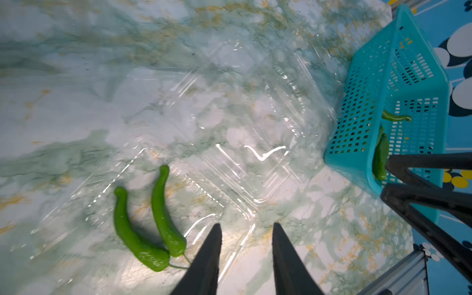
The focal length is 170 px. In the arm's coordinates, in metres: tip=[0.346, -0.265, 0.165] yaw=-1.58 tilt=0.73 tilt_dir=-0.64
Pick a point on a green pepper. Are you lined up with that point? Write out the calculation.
Green pepper: at (174, 240)
Where the gripper would land, going straight down: (193, 188)
Error right in the image ~ -0.023 m
Error up in the image ~ -0.054 m
Image right, in the arm's axes = (cos(yaw), sin(yaw)) = (cos(-1.58), sin(-1.58)) = (-0.009, -1.000)
Image up, in the arm's axes = (-sin(yaw), cos(yaw)) = (1.000, -0.009)
Move = error right * image right + error up * image up = -0.023 * (-0.009, -1.000) + (-0.054) * (1.000, -0.009) = (-0.054, 0.023) m
Goal = tip + move = (0.346, -0.265) + (-0.054, 0.023) = (0.292, -0.242) m
Distance to move = sqrt((-0.054)**2 + 0.023**2) = 0.059 m
Lined up (within 0.02 m)? 0.059 >= 0.02, so no
